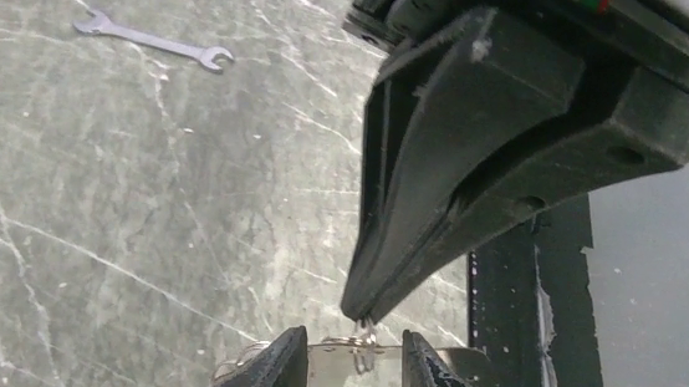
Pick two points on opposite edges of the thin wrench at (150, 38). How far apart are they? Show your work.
Physical size ≈ 14.4 cm
Edges: (87, 20), (215, 58)
Size in the image = √((215 - 87)² + (58 - 20)²) = 134 px
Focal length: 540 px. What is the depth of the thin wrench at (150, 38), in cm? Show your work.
Depth = focal length × physical size / size in the image = 540 × 14.4 / 134 = 58.0 cm
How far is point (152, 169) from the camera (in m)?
0.505
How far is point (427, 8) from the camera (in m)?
0.113
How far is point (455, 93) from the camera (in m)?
0.105
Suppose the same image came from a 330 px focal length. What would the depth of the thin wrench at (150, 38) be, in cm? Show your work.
Depth = focal length × physical size / size in the image = 330 × 14.4 / 134 = 35.5 cm
